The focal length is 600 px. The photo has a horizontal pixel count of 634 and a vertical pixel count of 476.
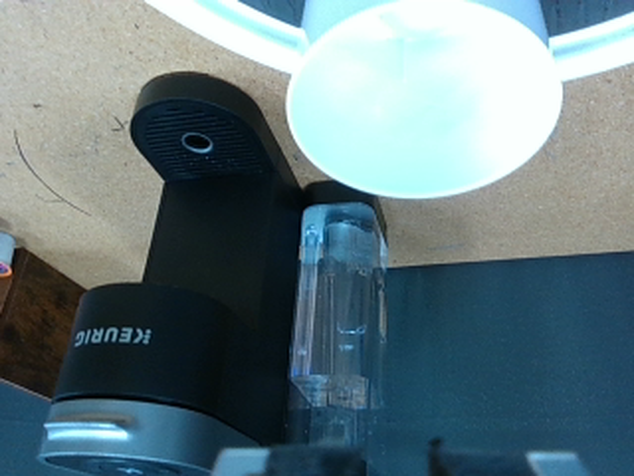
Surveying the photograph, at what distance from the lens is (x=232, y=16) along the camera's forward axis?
23.4cm

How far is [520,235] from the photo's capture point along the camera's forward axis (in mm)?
715

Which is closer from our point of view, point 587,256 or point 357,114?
point 357,114

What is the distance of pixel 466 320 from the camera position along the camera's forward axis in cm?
75.0

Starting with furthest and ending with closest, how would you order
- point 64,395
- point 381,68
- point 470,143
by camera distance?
point 64,395 > point 381,68 > point 470,143

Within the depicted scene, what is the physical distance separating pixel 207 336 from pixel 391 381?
36.9 cm

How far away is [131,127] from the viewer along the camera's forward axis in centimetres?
53.9

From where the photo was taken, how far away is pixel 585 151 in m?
0.575

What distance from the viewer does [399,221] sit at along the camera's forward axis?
705 millimetres

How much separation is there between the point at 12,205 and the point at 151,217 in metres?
0.163

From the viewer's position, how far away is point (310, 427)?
553 mm

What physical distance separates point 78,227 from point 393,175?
2.168ft

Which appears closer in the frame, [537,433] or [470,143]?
[470,143]

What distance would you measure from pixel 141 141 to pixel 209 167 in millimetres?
66

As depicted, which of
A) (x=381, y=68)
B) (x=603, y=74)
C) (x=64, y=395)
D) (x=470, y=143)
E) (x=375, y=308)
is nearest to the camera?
(x=470, y=143)

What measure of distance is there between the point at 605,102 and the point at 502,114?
15.38 inches

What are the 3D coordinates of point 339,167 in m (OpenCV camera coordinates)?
(0.004, -0.021, 0.187)

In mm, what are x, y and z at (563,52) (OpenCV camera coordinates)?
(92, -72, 238)

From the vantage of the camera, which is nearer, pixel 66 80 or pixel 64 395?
pixel 64 395

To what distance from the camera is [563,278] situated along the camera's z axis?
741 mm

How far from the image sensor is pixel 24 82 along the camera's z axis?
0.541m

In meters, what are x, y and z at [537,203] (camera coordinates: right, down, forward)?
(0.227, -0.036, 0.656)

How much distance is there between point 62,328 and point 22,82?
17.38 inches
